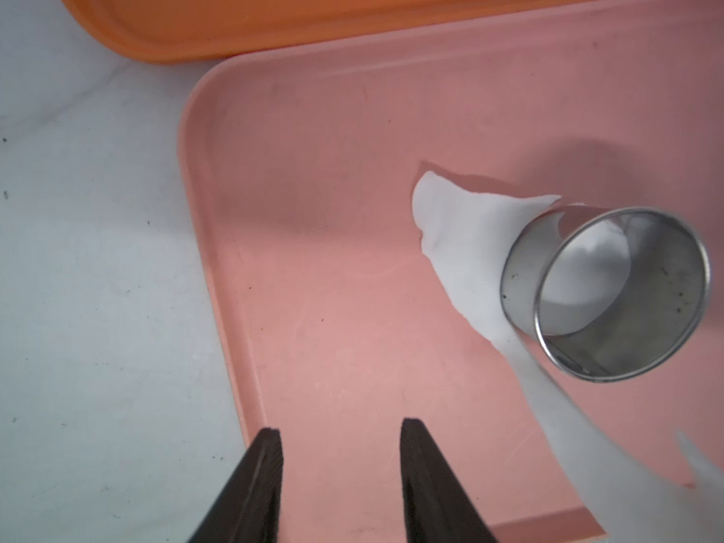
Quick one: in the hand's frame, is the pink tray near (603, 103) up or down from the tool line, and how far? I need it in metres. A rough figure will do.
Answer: 0.08 up
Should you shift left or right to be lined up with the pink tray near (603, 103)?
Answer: right
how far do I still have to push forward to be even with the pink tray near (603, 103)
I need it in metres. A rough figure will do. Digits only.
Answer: 0.10
